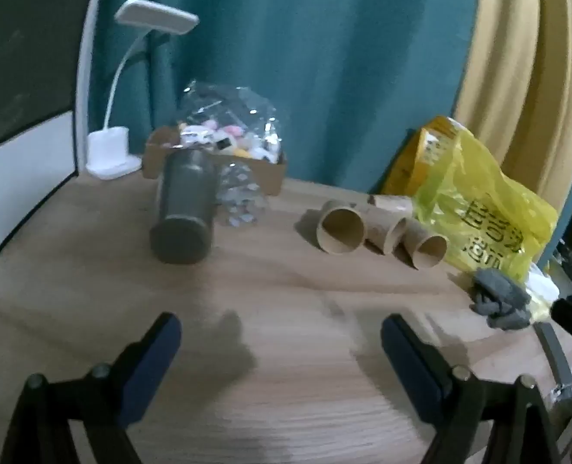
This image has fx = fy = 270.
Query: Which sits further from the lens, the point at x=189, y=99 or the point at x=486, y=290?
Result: the point at x=189, y=99
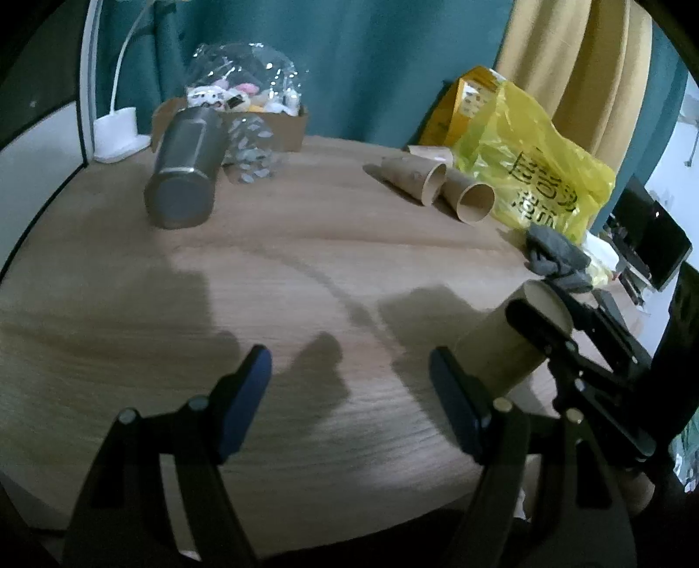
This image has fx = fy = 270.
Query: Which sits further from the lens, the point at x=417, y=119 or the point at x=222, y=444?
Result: the point at x=417, y=119
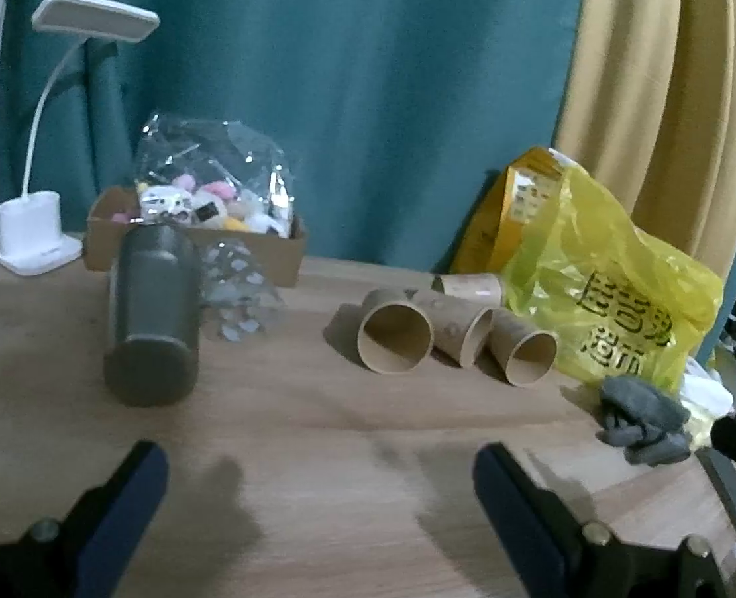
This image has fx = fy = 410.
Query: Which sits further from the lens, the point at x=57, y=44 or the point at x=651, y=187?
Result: the point at x=651, y=187
